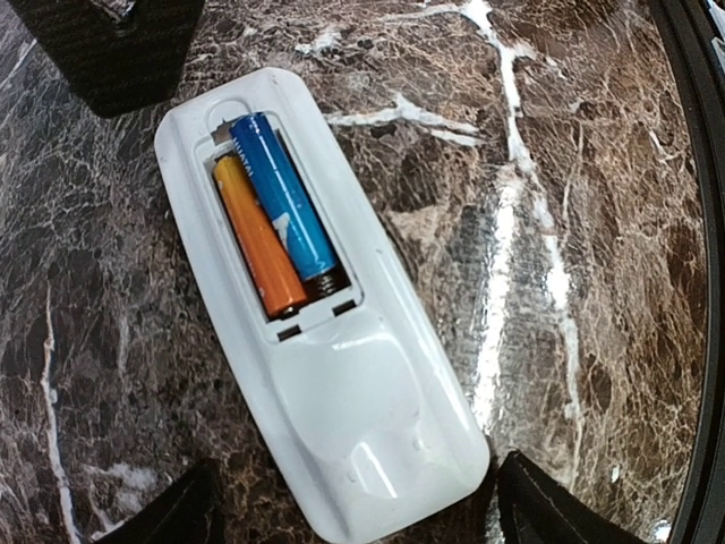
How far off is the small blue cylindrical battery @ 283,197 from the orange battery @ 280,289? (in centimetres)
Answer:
They're about 2.1 cm apart.
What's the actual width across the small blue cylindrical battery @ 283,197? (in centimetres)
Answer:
That'd be about 1.0 cm.
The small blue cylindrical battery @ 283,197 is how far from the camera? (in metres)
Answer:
It's about 0.088 m away.
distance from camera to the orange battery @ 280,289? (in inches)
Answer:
3.4 in from the camera.
